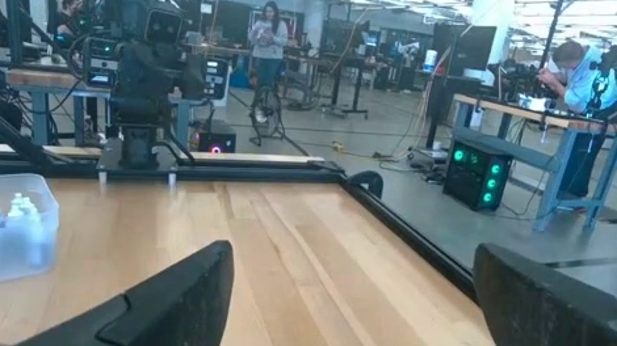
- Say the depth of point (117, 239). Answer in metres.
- Depth: 0.50 m.
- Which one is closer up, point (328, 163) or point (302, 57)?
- That's point (328, 163).
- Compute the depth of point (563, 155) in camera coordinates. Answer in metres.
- Point (563, 155) sits about 2.98 m away.
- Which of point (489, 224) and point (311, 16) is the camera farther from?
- I'd go with point (311, 16).
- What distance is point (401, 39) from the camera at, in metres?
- Depth: 5.15 m.
